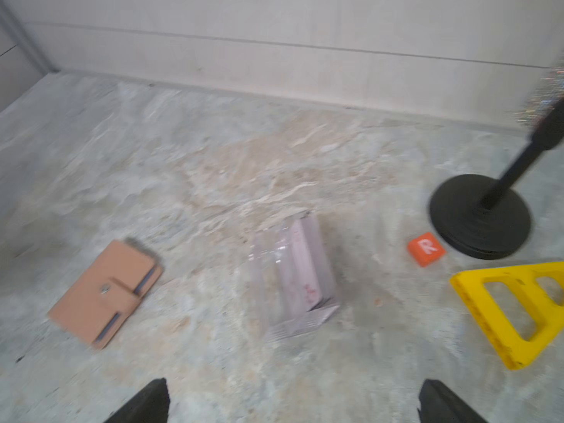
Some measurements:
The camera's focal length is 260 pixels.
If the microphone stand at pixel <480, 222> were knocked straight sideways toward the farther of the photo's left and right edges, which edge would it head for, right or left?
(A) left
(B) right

A

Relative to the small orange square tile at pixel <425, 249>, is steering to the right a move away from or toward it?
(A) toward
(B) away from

A

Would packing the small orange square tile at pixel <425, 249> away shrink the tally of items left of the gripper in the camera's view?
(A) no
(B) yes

A

